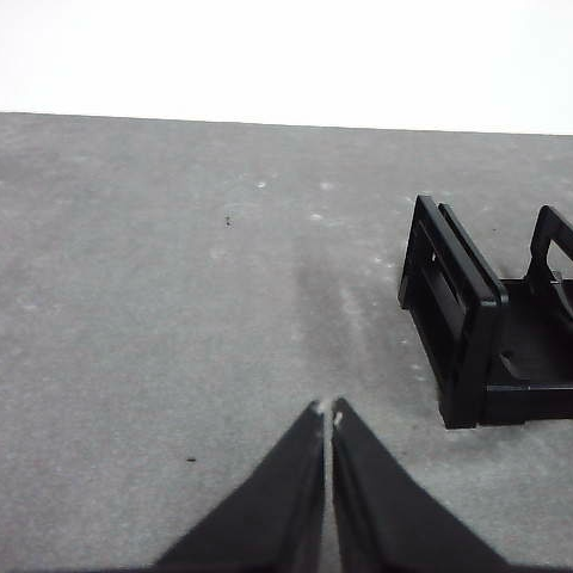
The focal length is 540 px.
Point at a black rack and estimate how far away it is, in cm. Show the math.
Pixel: (541, 345)
Edges: (550, 207), (550, 417)
Size in the image = 417 - 207 = 210 px
Real size: about 12.8 cm
Distance = focal length * real size / size in the image = 540 * 12.8 / 210 = 32.9 cm
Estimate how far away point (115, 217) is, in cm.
45.5
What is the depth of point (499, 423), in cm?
28.5
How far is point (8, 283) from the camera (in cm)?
36.4
